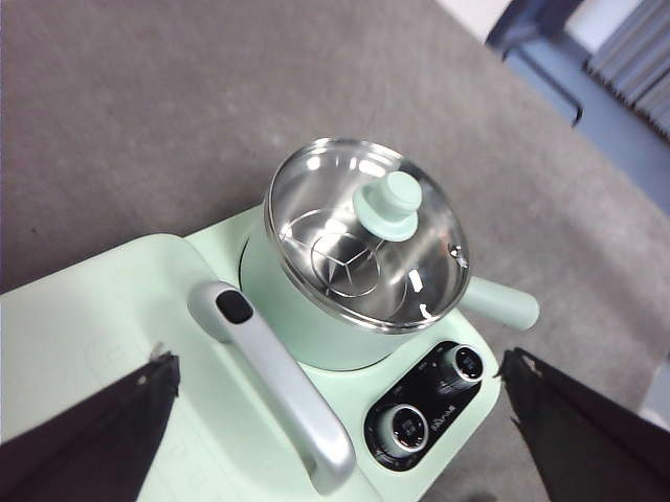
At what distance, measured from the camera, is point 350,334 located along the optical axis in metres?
0.306

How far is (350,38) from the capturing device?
2.386 ft

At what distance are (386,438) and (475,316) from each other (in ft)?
0.754

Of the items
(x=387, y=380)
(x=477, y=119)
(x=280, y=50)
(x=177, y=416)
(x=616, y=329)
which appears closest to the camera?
(x=177, y=416)

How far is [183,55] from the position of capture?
0.563 m

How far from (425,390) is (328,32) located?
55.5 cm

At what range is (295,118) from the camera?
0.581 metres

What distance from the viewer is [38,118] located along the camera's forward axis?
0.444m

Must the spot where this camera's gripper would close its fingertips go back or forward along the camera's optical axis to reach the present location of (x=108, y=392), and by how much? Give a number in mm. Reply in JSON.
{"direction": "back", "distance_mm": 24}

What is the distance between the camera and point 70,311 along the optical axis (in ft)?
0.929

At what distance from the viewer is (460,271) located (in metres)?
0.340

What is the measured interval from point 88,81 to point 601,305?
2.150 ft

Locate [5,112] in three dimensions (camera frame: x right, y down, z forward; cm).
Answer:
(-30.8, -12.7, 43.5)

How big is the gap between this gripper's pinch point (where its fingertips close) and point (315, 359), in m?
0.230

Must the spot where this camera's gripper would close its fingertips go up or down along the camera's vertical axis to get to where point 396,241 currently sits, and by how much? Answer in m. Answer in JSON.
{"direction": "up", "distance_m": 0.036}

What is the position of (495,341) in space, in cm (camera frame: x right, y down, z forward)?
(16.6, 9.8, 51.8)

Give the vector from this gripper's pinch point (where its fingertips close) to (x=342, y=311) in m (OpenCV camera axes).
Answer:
(-0.001, 0.007, 0.167)

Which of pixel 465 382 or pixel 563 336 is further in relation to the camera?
pixel 563 336

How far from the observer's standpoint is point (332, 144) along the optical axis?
0.357m

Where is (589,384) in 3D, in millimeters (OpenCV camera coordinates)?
(277, 150, 537)

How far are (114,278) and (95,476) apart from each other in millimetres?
237

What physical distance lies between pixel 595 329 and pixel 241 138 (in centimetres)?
48.1

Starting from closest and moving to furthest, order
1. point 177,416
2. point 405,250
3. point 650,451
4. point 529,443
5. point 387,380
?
point 650,451, point 529,443, point 177,416, point 405,250, point 387,380

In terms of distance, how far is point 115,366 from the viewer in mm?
276

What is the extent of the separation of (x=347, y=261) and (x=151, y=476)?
17.1 centimetres

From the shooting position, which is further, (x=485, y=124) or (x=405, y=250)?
(x=485, y=124)

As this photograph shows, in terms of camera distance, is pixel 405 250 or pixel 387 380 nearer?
pixel 405 250
